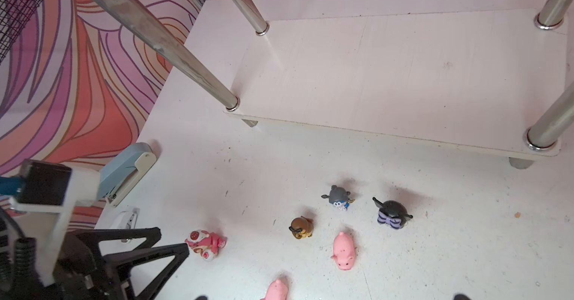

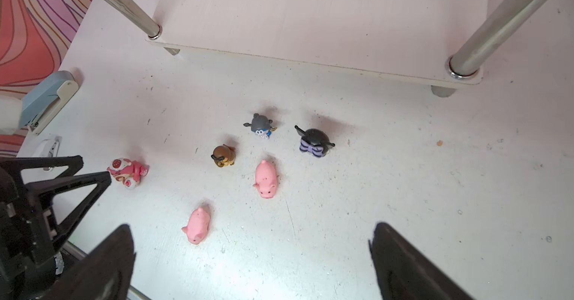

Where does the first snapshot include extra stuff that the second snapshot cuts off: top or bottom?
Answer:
top
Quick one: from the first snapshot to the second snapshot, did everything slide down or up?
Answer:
up
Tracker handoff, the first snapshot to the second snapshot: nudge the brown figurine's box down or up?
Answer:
up
